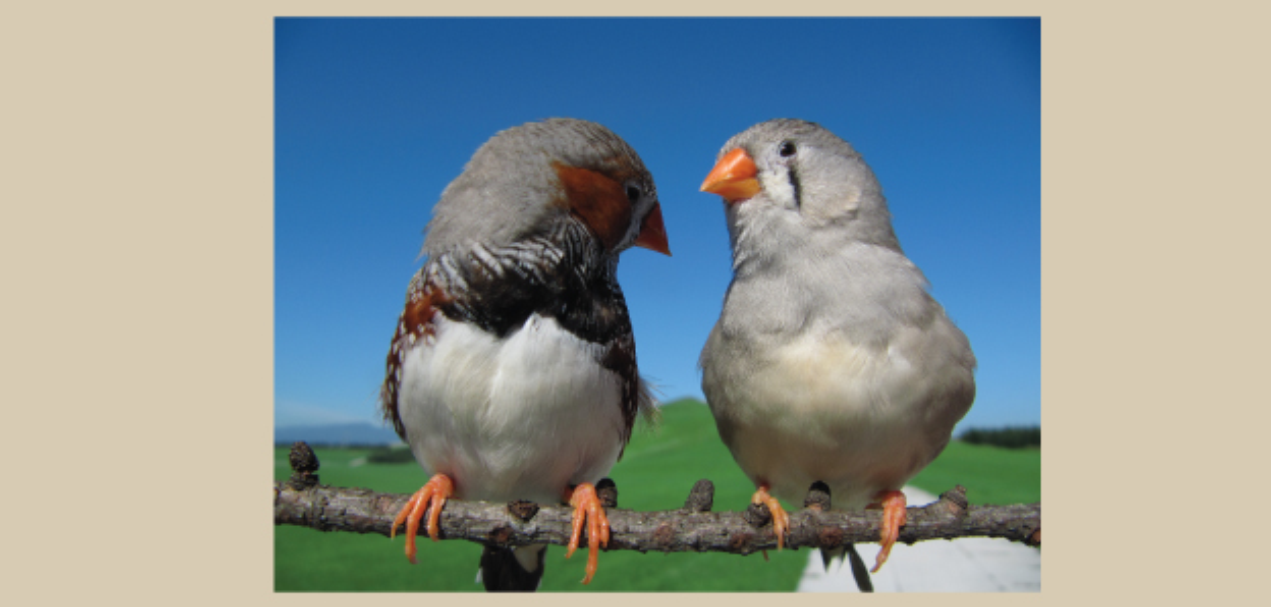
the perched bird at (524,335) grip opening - 41mm.
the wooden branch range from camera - 127mm.
